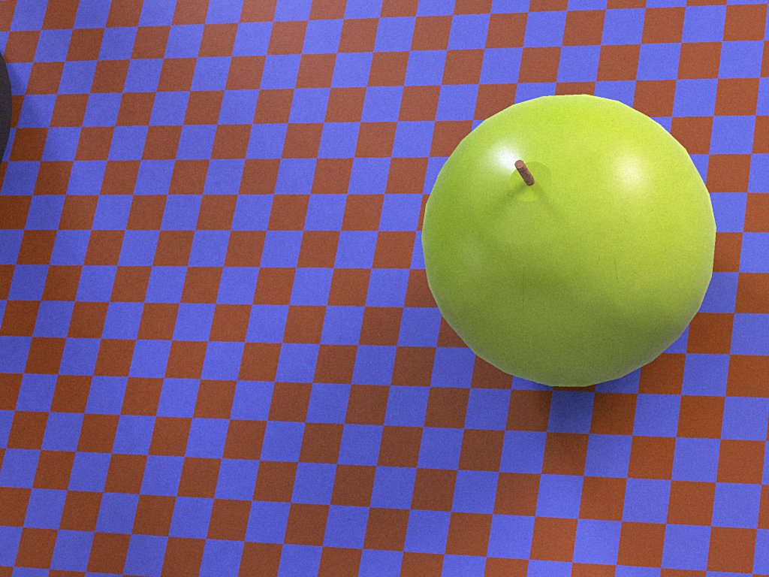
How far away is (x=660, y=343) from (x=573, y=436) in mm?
48

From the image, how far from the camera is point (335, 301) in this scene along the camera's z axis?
0.650 meters

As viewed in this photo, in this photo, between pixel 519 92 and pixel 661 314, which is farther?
pixel 519 92

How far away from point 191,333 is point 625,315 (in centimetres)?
16.3

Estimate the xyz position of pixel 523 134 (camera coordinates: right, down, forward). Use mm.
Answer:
(37, -41, 566)

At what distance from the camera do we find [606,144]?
55.9 cm

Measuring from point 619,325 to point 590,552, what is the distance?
0.233ft

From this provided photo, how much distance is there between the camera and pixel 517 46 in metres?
0.664

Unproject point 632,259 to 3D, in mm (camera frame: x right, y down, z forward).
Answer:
(64, -7, 552)

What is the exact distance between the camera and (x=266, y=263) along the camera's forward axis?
664 millimetres

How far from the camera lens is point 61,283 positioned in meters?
0.688

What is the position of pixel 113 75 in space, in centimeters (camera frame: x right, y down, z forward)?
(-9.0, -7.1, 71.5)

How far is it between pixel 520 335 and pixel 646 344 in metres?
0.034

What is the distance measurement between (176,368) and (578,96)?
0.531ft

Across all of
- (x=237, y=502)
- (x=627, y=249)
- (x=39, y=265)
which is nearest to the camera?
(x=627, y=249)

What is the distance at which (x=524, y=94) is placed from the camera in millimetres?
657

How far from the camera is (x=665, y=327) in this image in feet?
1.861

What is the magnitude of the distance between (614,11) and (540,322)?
141mm

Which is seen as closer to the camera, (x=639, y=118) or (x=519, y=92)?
(x=639, y=118)

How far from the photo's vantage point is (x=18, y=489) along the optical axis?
66.2 cm

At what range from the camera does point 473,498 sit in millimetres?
608

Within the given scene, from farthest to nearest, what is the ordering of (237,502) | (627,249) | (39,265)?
(39,265)
(237,502)
(627,249)
